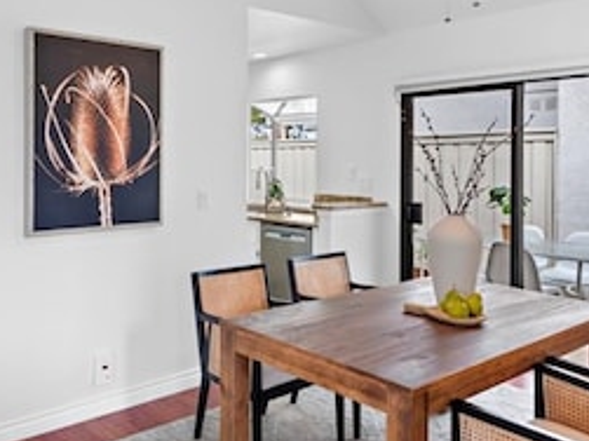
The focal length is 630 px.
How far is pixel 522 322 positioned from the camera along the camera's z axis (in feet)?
8.56

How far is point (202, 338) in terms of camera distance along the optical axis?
2.87 meters

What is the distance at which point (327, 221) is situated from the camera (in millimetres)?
4886

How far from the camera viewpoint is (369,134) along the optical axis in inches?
202

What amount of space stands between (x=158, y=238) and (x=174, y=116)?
696mm

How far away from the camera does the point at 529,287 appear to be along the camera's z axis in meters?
4.59

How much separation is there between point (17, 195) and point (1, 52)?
677mm

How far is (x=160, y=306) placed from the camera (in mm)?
3539

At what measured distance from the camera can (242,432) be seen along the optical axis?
8.14 ft

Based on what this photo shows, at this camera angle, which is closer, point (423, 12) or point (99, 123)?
point (99, 123)

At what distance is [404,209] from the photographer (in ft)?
16.5

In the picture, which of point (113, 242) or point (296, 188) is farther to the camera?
point (296, 188)

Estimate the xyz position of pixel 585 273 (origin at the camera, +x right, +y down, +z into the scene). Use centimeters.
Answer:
(216, 36, 506)

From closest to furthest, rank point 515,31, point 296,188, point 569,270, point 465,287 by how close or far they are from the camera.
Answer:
point 465,287
point 515,31
point 569,270
point 296,188

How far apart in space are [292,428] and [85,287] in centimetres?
125

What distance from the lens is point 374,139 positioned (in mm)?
5098

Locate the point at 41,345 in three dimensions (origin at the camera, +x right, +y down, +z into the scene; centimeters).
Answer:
(-125, 60, 304)

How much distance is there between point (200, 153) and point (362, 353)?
186 centimetres

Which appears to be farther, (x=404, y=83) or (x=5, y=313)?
(x=404, y=83)

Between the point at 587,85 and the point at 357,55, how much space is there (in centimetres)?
178

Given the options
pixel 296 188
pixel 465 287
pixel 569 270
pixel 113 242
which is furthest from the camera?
pixel 296 188

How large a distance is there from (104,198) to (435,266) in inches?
65.1

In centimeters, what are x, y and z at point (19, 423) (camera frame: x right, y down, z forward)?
(-132, 95, 299)
